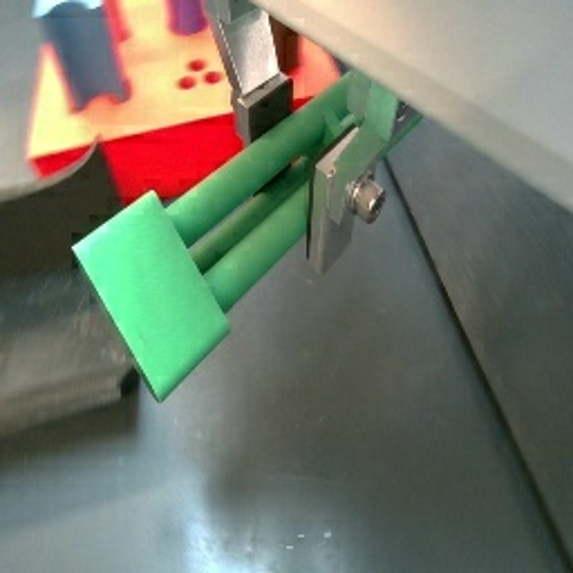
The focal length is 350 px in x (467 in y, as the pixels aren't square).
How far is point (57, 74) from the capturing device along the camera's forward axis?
27.5 centimetres

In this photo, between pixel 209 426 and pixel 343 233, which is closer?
pixel 343 233

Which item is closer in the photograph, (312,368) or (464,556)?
(464,556)

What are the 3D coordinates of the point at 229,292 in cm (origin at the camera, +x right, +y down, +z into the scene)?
(-1.8, 0.1, 12.2)

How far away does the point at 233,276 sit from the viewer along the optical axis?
0.122m

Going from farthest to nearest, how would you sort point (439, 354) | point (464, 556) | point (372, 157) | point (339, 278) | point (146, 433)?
point (339, 278) > point (439, 354) > point (146, 433) > point (464, 556) > point (372, 157)

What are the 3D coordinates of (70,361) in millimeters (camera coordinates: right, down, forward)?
(-128, 34, 212)

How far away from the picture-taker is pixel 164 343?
10.5 cm

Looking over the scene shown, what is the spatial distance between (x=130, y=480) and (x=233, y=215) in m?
0.128

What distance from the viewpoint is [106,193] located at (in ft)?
0.716

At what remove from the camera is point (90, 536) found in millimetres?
177

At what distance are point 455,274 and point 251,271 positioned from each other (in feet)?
0.548

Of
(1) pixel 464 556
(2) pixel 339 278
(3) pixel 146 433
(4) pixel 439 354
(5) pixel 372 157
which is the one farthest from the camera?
(2) pixel 339 278

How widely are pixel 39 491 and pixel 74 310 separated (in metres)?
0.083

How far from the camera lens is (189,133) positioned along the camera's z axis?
0.834 feet

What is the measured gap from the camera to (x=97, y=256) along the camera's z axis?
106mm

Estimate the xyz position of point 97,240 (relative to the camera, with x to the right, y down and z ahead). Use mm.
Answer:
(-56, -11, 107)

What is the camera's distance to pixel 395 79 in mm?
72

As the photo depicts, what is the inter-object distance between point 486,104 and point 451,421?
0.179 m

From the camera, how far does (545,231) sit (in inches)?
7.83

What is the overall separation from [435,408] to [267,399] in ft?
0.330

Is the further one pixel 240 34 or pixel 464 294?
pixel 464 294

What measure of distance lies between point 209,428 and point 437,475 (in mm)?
129
